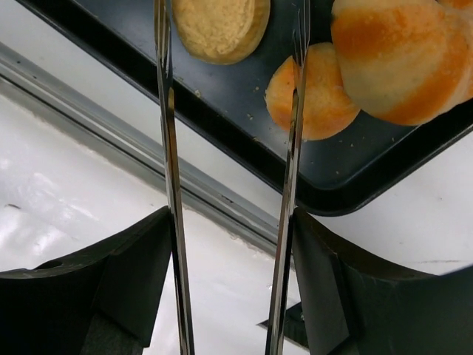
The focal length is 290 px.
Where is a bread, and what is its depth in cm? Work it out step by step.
Position in the image: (219, 31)
Endpoints: (177, 32), (264, 32)
Apparent size = 264 - 177 = 87 px
Real size ≈ 5.5 cm
Depth = focal length * real size / apparent size = 290 * 5.5 / 87 = 18.3 cm
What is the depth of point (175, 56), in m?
0.226
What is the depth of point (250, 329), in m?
0.425
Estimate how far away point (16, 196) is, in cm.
33.7
